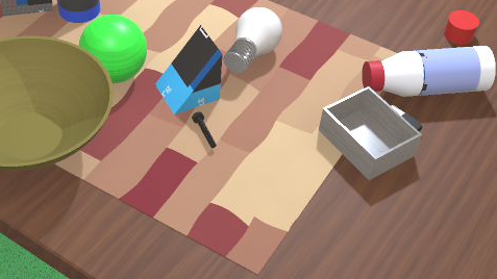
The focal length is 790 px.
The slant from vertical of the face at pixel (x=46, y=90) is 50°.
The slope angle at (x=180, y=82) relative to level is 50°.
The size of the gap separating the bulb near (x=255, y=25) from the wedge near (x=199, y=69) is 0.7 inches.
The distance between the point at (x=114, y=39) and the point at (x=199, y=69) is 3.4 inches.
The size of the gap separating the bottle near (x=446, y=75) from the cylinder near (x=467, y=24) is 1.5 inches.
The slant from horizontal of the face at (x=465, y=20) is 0°.
